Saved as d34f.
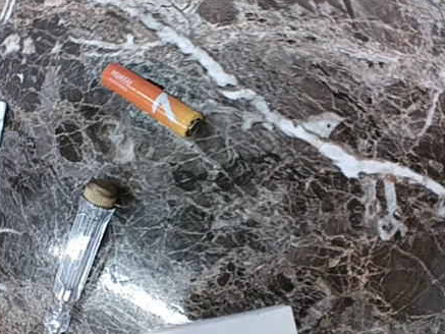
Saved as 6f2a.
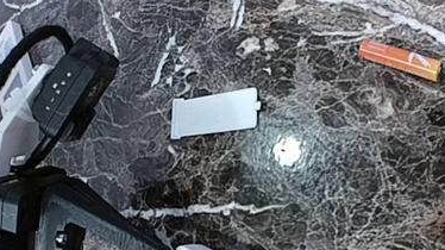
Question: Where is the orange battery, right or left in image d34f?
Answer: Left

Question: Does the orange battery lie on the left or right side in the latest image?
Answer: Right

